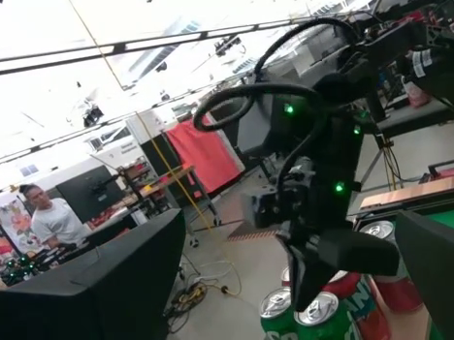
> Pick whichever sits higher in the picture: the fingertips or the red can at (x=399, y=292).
the fingertips
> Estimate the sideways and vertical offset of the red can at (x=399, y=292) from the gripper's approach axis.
right 181 mm and down 259 mm
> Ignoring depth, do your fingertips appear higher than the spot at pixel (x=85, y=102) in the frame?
no
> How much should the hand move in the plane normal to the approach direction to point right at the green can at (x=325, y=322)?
right 58 mm and down 222 mm
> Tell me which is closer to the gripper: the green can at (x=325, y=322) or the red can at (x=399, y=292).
the green can
